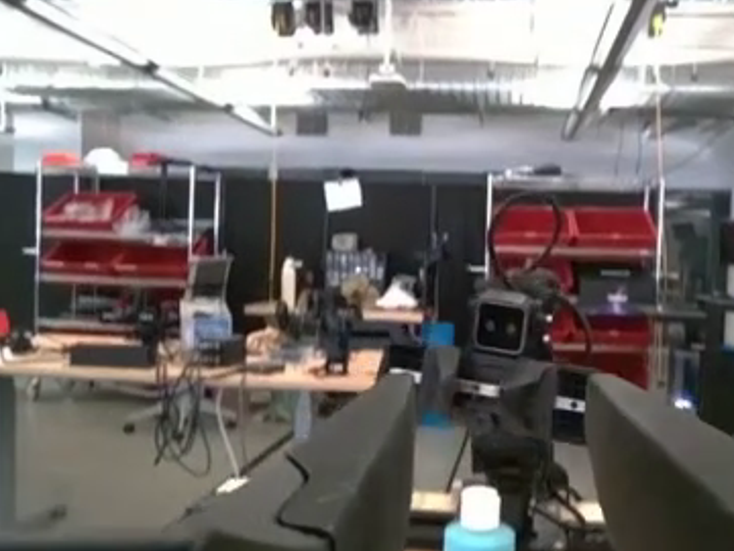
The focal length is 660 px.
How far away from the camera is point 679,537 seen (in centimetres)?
6.9

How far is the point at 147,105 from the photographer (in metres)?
5.345

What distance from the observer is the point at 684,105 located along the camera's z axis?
487.5 cm

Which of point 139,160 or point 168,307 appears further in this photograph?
point 139,160

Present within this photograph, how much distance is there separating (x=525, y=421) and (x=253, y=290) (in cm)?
447.8

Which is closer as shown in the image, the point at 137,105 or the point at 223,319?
the point at 223,319

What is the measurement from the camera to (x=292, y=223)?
499.6 centimetres

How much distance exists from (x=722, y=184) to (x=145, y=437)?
173.60 inches

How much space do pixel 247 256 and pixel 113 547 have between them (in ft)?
16.309

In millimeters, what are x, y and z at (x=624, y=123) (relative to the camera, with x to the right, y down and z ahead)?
(2032, -1197, 5022)

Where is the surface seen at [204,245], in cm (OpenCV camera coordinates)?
(-114.1, -20.8, 490.3)

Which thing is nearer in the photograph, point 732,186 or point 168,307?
point 168,307

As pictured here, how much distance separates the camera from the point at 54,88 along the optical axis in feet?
17.283

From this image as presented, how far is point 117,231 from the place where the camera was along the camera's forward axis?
4.861 m

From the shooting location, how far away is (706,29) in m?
4.050

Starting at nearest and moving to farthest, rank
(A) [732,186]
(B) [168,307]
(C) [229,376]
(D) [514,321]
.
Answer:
(D) [514,321] → (C) [229,376] → (B) [168,307] → (A) [732,186]

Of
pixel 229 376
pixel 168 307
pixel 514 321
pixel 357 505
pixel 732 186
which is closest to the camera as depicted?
pixel 357 505

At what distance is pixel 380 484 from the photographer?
0.078 m

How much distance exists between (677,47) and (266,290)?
3239 millimetres

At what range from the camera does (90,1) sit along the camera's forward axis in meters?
4.200

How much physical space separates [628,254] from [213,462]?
2.773 m

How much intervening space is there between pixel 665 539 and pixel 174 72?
5249 mm

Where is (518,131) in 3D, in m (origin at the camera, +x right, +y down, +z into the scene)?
(1.199, -1.126, 5.107)
